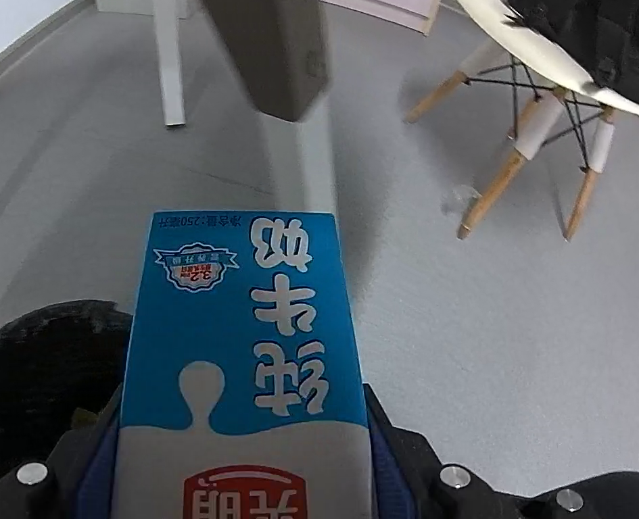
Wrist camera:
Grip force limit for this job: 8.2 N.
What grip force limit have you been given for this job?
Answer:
The grip force limit for this job is 8.2 N.
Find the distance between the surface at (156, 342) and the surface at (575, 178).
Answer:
around 1.365 m
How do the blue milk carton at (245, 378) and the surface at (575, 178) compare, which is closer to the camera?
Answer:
the blue milk carton at (245, 378)
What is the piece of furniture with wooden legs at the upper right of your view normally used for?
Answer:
It is a chair, normally used for sitting on.
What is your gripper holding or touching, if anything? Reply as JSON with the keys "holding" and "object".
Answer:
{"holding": true, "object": "blue and white carton"}
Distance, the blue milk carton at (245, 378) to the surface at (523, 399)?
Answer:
around 0.749 m
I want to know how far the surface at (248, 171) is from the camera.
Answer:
around 0.833 m
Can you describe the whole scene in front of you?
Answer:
A blue and white carton with large white Chinese characters is close to the camera, between the dark parts of the gripper. Behind it is a smooth grey floor with white furniture legs, and at the upper right is a pale chair with wooden legs and something black on its seat.
